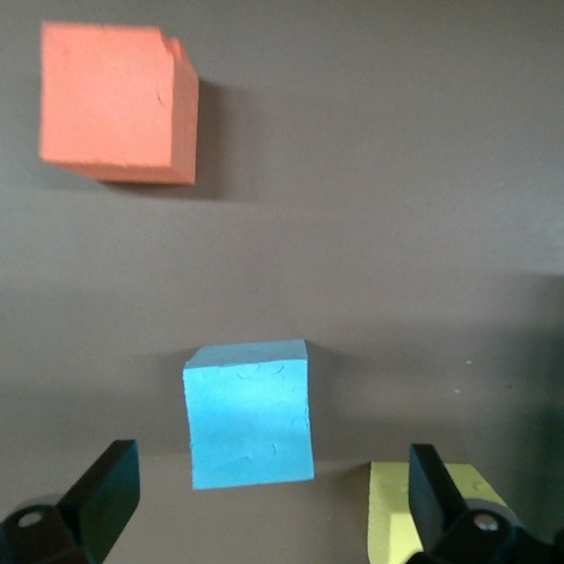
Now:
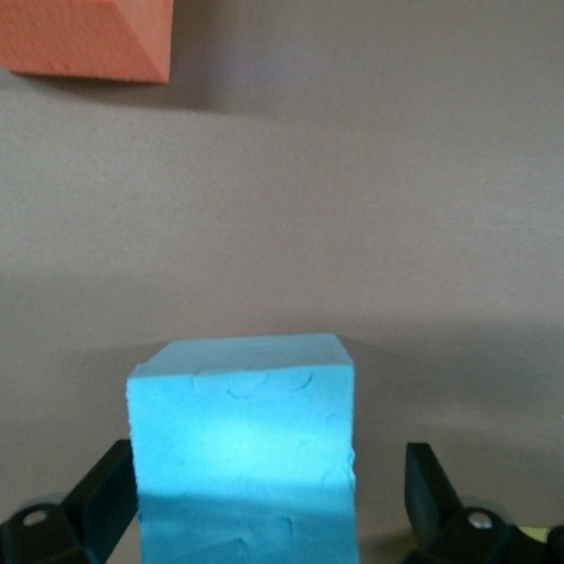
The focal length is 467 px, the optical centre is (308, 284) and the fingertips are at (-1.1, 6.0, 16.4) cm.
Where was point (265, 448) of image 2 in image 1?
[259, 405]
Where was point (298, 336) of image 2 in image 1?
[280, 341]
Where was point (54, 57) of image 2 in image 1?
[126, 176]
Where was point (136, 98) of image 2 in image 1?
[174, 193]
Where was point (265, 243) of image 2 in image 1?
[258, 283]
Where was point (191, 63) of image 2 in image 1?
[209, 170]
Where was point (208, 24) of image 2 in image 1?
[218, 146]
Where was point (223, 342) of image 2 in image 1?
[233, 346]
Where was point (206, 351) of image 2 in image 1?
[223, 352]
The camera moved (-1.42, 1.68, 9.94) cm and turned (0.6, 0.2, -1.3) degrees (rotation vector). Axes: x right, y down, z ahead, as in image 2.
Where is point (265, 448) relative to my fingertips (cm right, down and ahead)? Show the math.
In image 1: (259, 405)
Lens distortion: small
Without the rotation = (259, 405) rotated by (-0.6, -0.2, 1.3) degrees = (254, 409)
Disparity in y = 409 - 448 = -39 px
Pixels from centre = 409 - 284 = 125 px
Depth = (focal length * move down - pixels from centre * move ahead) / disparity = (467 * 1.68 - 125 * 9.94) / (-39) = (784.56 - 1242.5) / (-39) = -457.94 / (-39) = 11.7 cm
Right of the camera = (x - centre x) * depth / focal length = (265 - 308) * 11.7 / 467 = -1.1 cm
Down from the camera = (y - centre y) * depth / focal length = (448 - 284) * 11.7 / 467 = 4.1 cm
Offset = (right, down, depth) - fingertips = (-1.1, 4.1, 11.7) - (-1.1, 6.0, 16.4) = (0.0, -1.9, -4.7) cm
Between the fingers? no
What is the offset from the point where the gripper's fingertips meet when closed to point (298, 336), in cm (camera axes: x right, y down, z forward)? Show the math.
In image 1: (280, 341)
Lens distortion: small
Without the rotation = (280, 341) rotated by (-0.6, -0.2, 1.3) degrees = (277, 345)
Disparity in x = 277 - 298 = -21 px
Pixels from centre = 277 - 308 = -31 px
Depth = (focal length * move right - pixels from centre * move ahead) / disparity = (467 * (-1.42) - (-31) * 9.94) / (-21) = (-663.14 - (-308.14)) / (-21) = -355 / (-21) = 16.9 cm
Right of the camera = (x - centre x) * depth / focal length = (298 - 308) * 16.9 / 467 = -0.4 cm
Down from the camera = (y - centre y) * depth / focal length = (336 - 284) * 16.9 / 467 = 1.9 cm
Offset = (right, down, depth) - fingertips = (-0.4, 1.9, 16.9) - (-1.1, 6.0, 16.4) = (0.7, -4.1, 0.5) cm
Between the fingers? no
